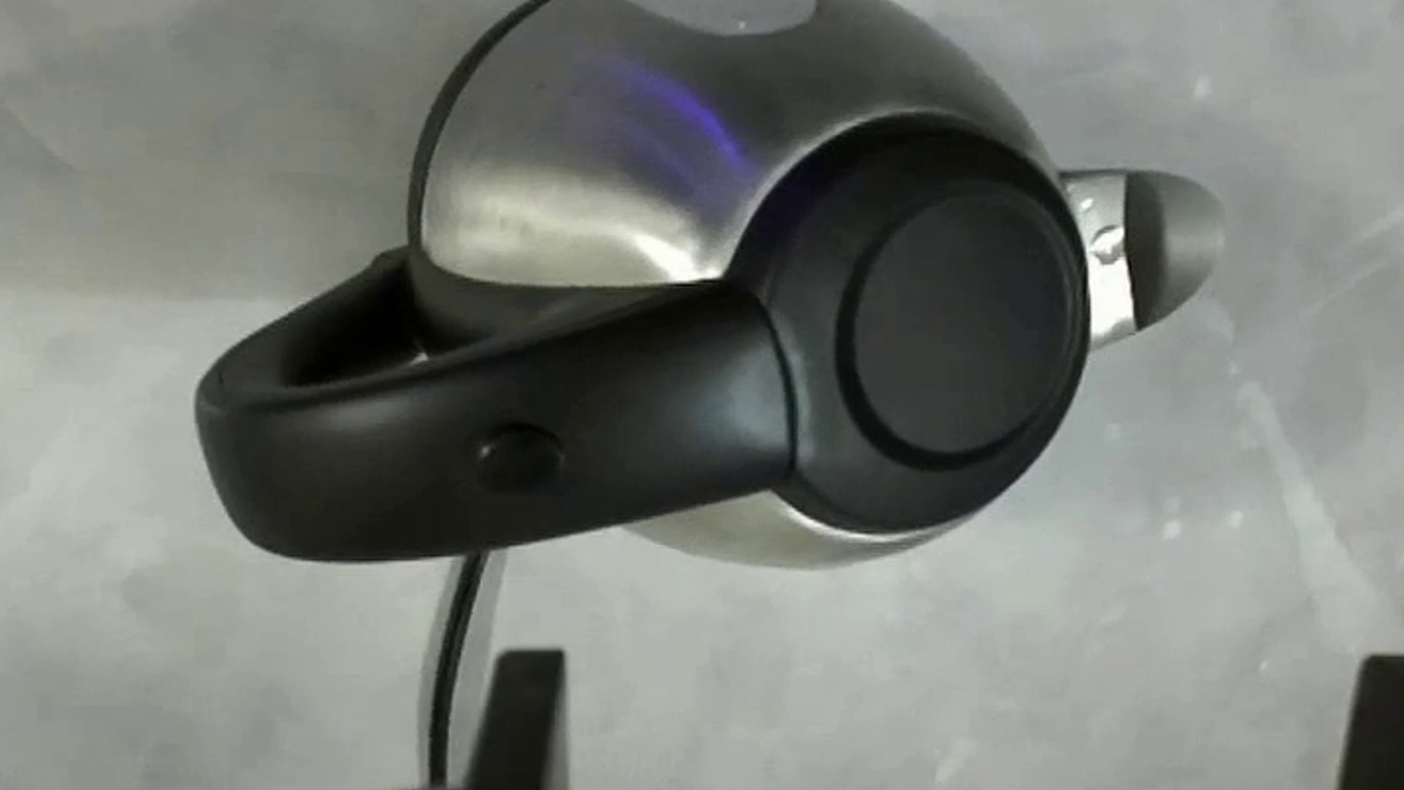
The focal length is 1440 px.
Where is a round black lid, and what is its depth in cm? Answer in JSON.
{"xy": [959, 326], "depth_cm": 28.9}
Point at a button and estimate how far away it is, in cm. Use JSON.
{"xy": [522, 457], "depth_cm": 26.4}
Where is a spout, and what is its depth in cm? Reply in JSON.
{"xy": [1175, 251], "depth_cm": 32.2}
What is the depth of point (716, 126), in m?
0.290
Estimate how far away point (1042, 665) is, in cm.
59.6
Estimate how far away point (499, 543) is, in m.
0.271
